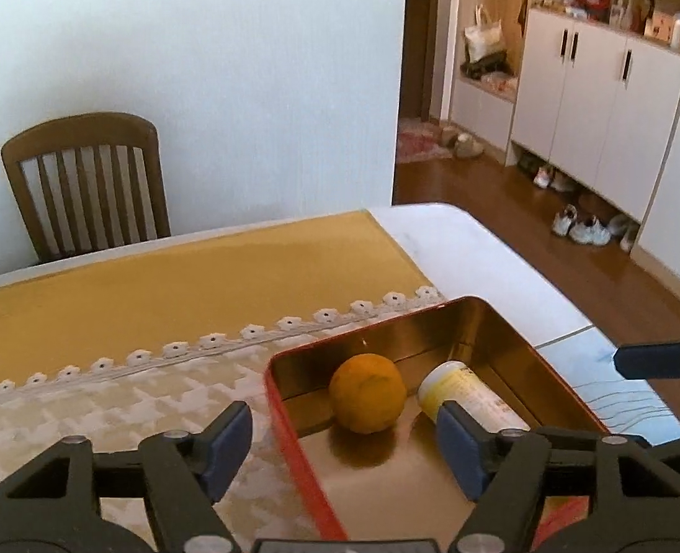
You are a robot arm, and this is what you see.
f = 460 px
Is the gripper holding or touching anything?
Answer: Nothing appears to be held; its fingers are open.
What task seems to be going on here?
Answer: The gripper seems to be either picking up something from the tray or putting something into it.
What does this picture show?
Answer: A black two-fingered gripper is over a dining table with a red-edged, gold-lined tray holding a round orange object and a white-and-yellow cylindrical container, with a wooden chair, white cabinets and shoes in the background.
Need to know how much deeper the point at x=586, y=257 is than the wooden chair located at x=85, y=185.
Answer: 84.5 cm farther.
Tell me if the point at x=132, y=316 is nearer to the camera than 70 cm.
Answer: yes
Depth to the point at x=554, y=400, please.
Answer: Around 29.4 cm.
